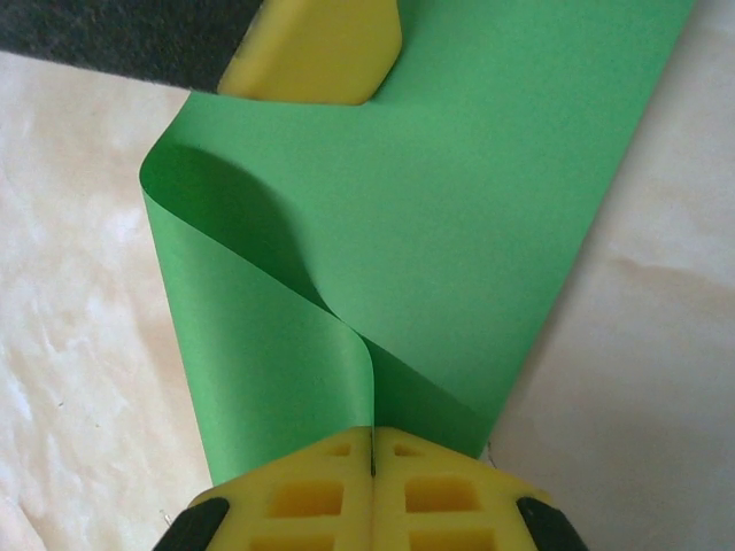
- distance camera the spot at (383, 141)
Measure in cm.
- approximately 9.2 centimetres
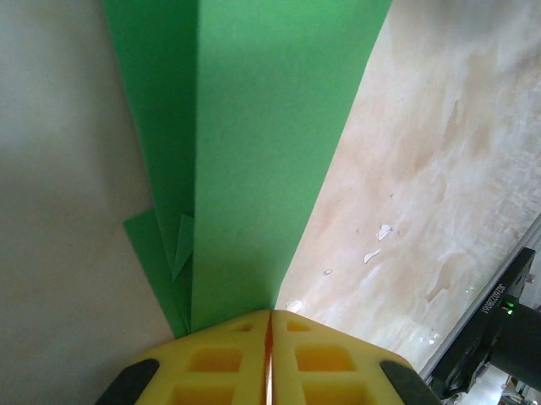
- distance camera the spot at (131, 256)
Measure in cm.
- approximately 6.1 centimetres
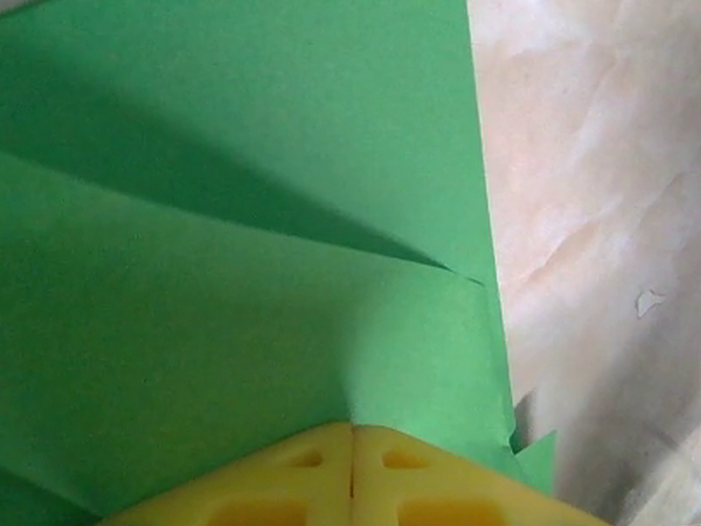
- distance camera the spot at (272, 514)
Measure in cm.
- approximately 7.4 centimetres
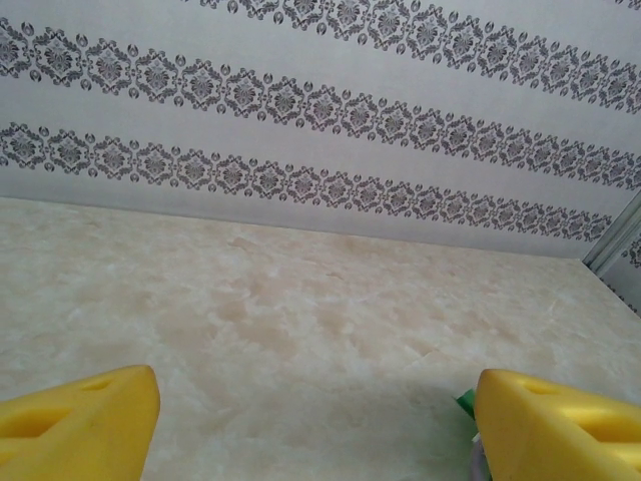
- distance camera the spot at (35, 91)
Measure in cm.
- approximately 52.5 centimetres
